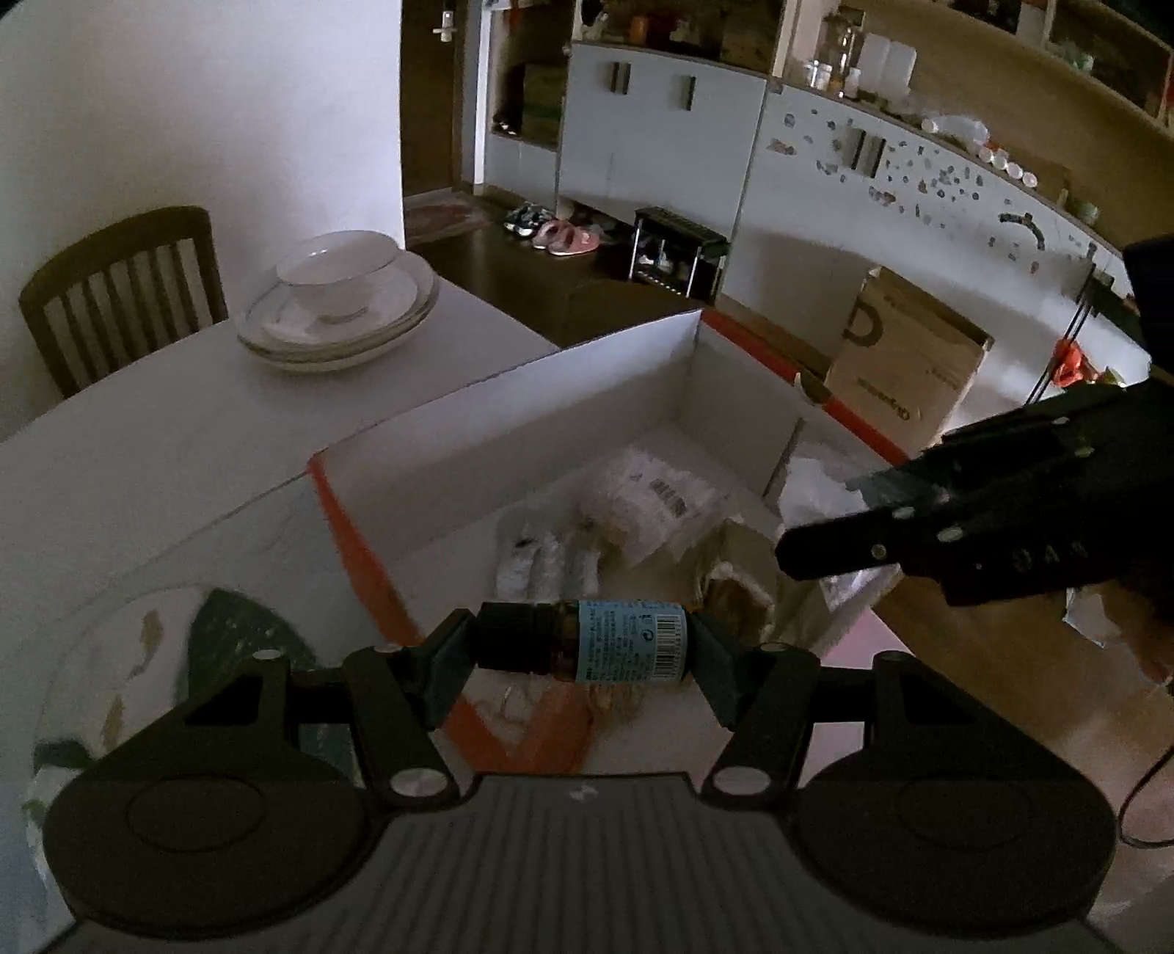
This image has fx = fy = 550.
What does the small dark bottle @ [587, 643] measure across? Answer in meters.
0.020 meters

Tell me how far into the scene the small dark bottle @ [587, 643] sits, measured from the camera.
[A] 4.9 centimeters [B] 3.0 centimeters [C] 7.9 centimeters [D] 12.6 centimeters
[D] 12.6 centimeters

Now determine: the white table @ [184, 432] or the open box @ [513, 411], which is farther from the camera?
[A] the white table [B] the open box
[A] the white table

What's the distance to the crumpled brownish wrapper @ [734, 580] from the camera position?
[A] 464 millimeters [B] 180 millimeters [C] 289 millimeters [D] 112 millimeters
[C] 289 millimeters

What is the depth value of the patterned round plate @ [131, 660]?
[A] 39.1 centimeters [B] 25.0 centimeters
[B] 25.0 centimeters

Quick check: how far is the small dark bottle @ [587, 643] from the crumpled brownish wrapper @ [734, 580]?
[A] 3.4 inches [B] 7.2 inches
[B] 7.2 inches

